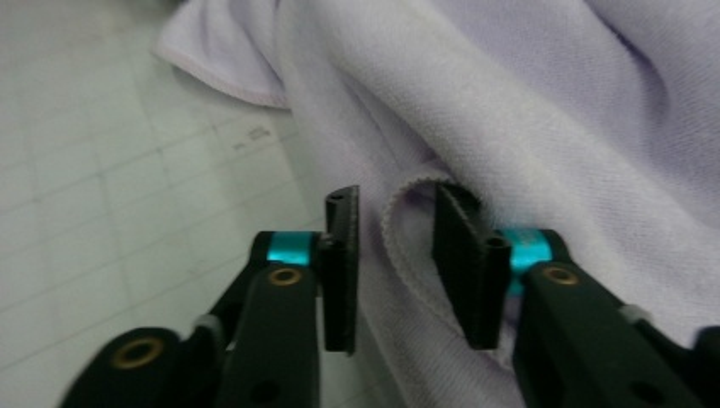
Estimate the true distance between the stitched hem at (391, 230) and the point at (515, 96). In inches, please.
approx. 1.9 in
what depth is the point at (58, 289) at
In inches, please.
approx. 5.1 in
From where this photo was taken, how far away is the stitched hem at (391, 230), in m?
approx. 0.104 m
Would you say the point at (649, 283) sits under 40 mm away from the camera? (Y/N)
N
